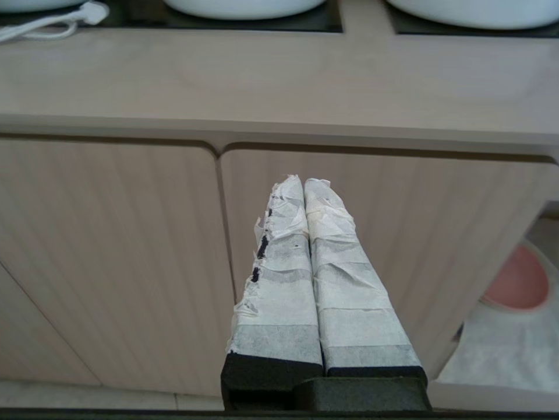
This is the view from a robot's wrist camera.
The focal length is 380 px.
Query: Distance of the spot at pixel [207, 359] from the lens? Use inches.
Result: 33.6 inches
Query: Distance of the cabinet doors near [73, 250] from the lens? Use inches.
Result: 23.9 inches
Query: Distance of the spot at pixel [391, 59] from the lens? Use inches.
Result: 21.5 inches
Query: Distance of the spot at pixel [191, 393] from the lens? Use inches.
Result: 40.3 inches
Query: Distance of the spot at pixel [172, 244] from the lens? Use inches.
Result: 22.7 inches
